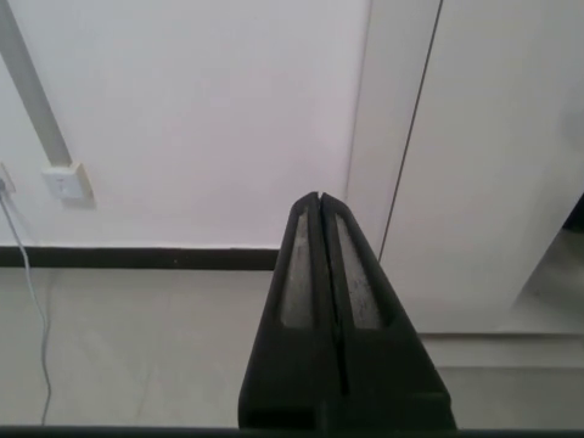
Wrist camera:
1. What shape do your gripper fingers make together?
A tapered wedge, narrowing upward
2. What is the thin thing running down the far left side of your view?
It's a thin, light-coloured cable.
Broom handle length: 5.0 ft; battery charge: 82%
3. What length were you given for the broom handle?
5.0 ft
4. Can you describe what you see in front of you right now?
I'm looking at a mostly bare indoor area with a white wall, a dark baseboard and a pale floor. On the left there's a white outlet box below a grey strip, with a thin cable trailing down nearby, and on the right there's a large plain white panel. My dark gripper fingers are in the foreground, and they don't seem to be holding anything.
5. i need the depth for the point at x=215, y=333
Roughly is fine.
75 cm
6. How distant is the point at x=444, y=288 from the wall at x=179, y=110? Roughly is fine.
48 cm
